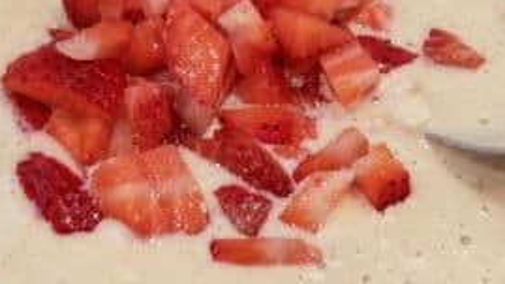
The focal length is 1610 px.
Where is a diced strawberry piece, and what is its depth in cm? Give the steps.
Position in the image: (68, 81)
Endpoints: (6, 70), (121, 93)
Apparent size = √((121 - 6)² + (93 - 70)²) = 117 px
True size ≈ 2.7 cm
Depth = focal length × true size / apparent size = 1610 × 2.7 / 117 = 37.2 cm
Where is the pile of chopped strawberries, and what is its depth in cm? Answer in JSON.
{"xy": [220, 57], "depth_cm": 37.7}
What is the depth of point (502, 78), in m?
0.393
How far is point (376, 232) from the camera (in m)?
0.369
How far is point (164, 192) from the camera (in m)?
0.367
